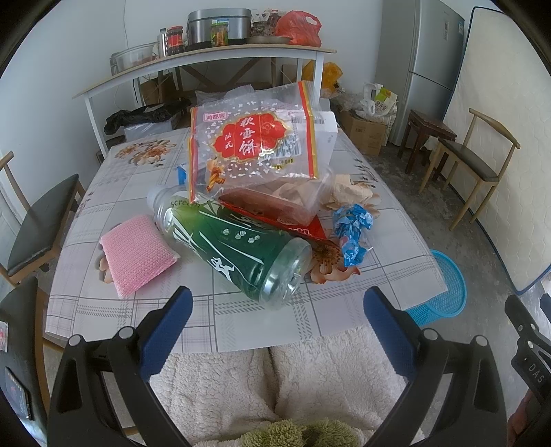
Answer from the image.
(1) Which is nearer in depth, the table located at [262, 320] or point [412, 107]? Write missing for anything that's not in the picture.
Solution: The table located at [262, 320]
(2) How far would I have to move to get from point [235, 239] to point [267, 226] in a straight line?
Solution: 3.3 centimeters
